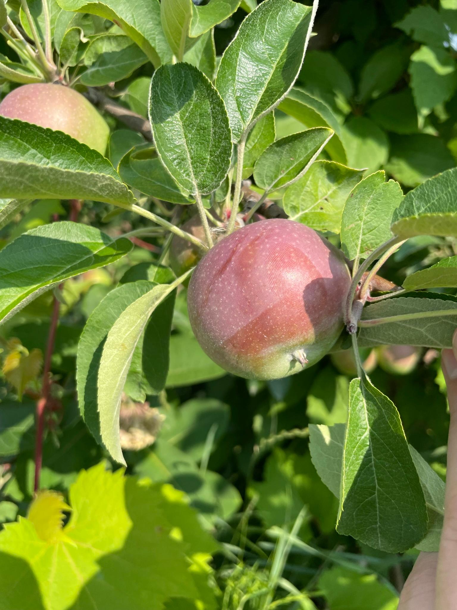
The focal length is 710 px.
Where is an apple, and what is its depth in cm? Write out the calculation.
Location: (268, 299)
Edge pixels: (206, 352), (333, 246)
Size in the image = sqrt((333 - 206)**2 + (352 - 246)**2) = 165 px
True size ~ 6.2 cm
Depth = focal length * true size / size in the image = 710 * 6.2 / 165 = 26.7 cm
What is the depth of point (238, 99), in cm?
28.6
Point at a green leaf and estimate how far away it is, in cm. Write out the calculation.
Location: (122, 361)
Edge pixels: (104, 445), (155, 286)
Size in the image = sqrt((155 - 104)**2 + (445 - 286)**2) = 167 px
True size ~ 6.6 cm
Depth = focal length * true size / size in the image = 710 * 6.6 / 167 = 28.1 cm
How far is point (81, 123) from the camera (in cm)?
33.3
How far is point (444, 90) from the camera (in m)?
0.41
